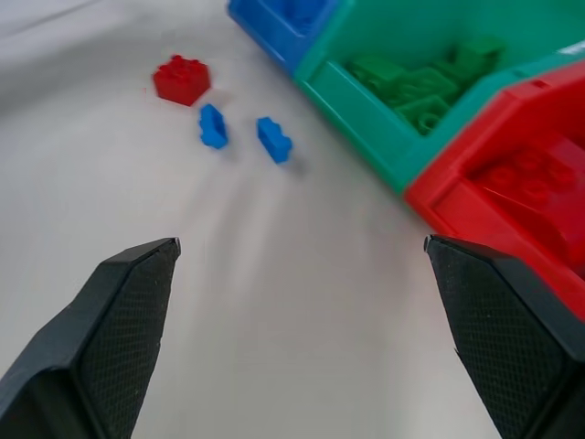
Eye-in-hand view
Teleop here, how wide is the red block located at [181, 80] so I can set the jaws?
=> about 3.8 cm
What width must the gripper clear to close on the blue block located at [277, 144]?
=> about 1.5 cm
the depth at the blue block located at [277, 144]?
=> about 22.7 cm
distance camera the green block located at [423, 113]
=> about 21.0 cm
